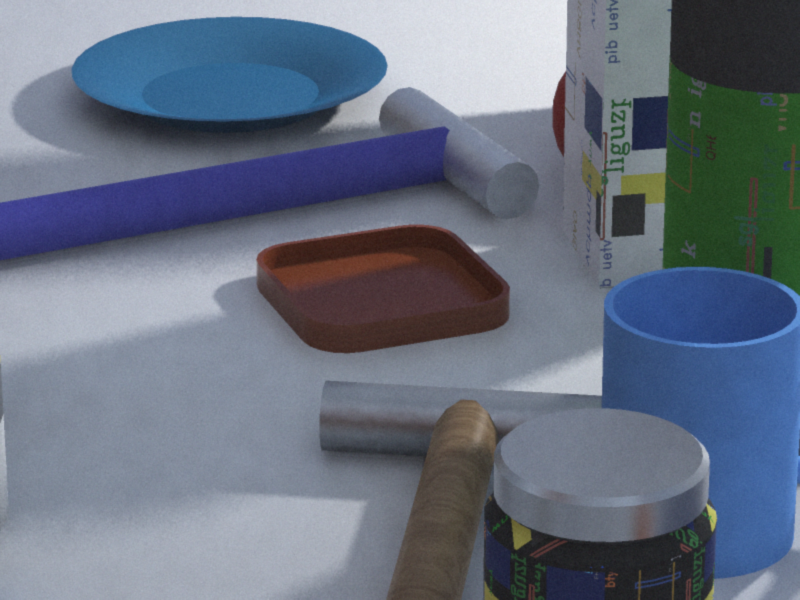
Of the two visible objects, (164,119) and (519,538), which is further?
(164,119)

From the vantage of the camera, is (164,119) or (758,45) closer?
(758,45)

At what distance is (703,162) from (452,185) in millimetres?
319

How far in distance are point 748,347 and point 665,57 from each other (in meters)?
0.26

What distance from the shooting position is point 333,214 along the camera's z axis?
1425 mm

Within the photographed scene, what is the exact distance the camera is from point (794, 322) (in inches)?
43.11

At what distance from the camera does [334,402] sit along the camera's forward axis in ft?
3.90

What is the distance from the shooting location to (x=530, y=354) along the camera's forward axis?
128.6 cm

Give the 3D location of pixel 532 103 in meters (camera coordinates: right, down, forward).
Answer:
(0.065, -0.096, 1.558)

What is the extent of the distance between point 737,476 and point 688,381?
0.04 m

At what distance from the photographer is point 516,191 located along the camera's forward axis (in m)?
1.42

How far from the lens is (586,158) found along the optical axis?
1.35m

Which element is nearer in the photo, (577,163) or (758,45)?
(758,45)

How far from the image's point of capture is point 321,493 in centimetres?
117.3

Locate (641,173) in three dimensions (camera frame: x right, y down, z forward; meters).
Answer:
(0.101, -0.053, 1.329)

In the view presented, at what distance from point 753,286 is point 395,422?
0.483 feet

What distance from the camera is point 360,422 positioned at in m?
1.19
